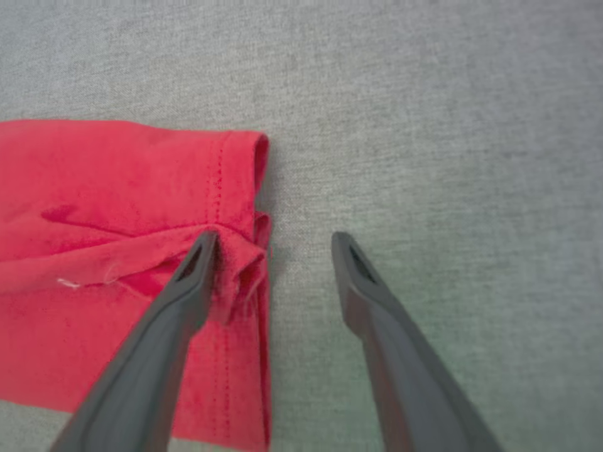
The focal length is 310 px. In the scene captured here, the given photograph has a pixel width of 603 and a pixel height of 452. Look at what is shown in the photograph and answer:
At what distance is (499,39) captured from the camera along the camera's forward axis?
0.120 m

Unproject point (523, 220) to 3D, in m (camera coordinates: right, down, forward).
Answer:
(0.074, -0.002, 0.108)

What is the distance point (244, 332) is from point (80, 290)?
0.080 meters

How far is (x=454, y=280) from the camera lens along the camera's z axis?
10.9 cm

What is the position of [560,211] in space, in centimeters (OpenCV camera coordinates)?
(8.5, -0.5, 10.7)

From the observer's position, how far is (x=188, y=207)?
11.2 cm

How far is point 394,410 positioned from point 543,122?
11.0cm

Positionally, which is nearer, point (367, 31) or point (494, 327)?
point (494, 327)

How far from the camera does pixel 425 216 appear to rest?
11.3 centimetres

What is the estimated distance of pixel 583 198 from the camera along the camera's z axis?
0.107m

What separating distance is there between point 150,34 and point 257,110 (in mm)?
80

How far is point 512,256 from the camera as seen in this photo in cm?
10.7

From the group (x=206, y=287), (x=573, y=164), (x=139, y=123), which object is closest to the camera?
(x=206, y=287)

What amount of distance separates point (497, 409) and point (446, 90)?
11.2 cm

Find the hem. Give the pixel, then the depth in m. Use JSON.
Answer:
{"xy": [239, 189], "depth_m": 0.107}

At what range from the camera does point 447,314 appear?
0.108 meters

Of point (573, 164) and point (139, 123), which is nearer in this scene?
point (573, 164)

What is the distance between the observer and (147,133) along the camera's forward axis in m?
0.125
